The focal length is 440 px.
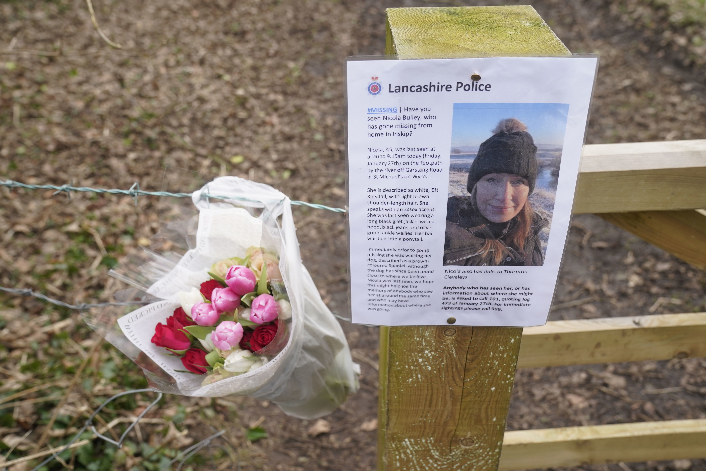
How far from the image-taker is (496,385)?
899mm

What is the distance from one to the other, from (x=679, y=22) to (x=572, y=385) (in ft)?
12.9

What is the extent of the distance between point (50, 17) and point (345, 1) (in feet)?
11.2

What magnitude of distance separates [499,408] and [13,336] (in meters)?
2.78

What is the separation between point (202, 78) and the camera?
454 centimetres

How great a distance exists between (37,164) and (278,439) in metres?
2.95

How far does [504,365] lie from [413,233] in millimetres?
343

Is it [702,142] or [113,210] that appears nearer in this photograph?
[702,142]

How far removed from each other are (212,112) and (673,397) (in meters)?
4.08

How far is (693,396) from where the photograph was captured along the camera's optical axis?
2.40m

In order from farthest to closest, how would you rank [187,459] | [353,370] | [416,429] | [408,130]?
1. [187,459]
2. [353,370]
3. [416,429]
4. [408,130]

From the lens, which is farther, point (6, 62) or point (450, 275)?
point (6, 62)

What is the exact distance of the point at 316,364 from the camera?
4.10 ft

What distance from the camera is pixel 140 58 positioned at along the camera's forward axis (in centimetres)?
468

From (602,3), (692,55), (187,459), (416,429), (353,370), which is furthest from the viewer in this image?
(602,3)

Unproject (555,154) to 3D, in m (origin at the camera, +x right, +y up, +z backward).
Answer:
(0.32, 0.13, -0.69)

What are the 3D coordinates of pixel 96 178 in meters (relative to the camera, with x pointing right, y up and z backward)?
(-2.03, 0.45, -3.52)

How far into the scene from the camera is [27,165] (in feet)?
11.6

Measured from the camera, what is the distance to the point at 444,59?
0.67 m

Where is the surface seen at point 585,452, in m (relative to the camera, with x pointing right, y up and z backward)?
(0.78, -0.73, -1.49)

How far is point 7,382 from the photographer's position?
7.62 feet

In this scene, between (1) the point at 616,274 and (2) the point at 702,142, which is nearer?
(2) the point at 702,142

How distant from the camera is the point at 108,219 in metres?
3.24
